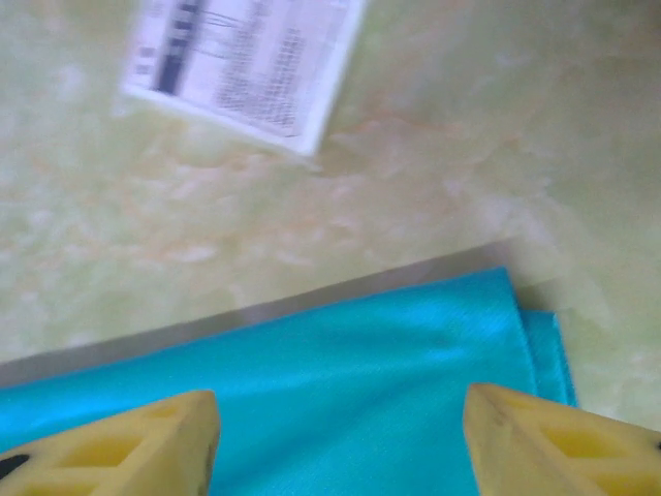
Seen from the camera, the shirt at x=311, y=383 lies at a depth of 6.7 inches.
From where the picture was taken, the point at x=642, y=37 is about 5.2 inches away.
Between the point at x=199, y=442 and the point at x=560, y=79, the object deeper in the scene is the point at x=560, y=79.
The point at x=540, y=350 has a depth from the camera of 5.6 inches.
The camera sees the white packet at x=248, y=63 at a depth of 6.3 inches.
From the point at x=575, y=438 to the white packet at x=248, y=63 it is 6.3 inches.
